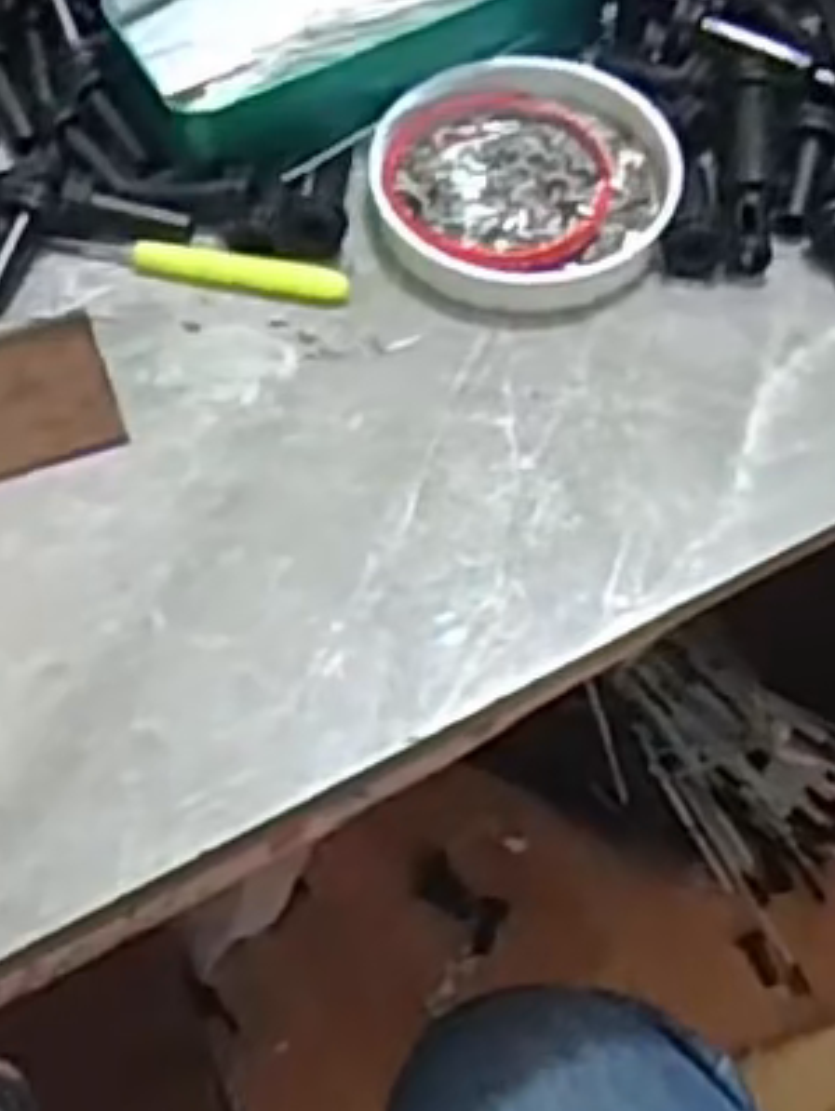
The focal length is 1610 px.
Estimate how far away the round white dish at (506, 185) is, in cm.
47.0
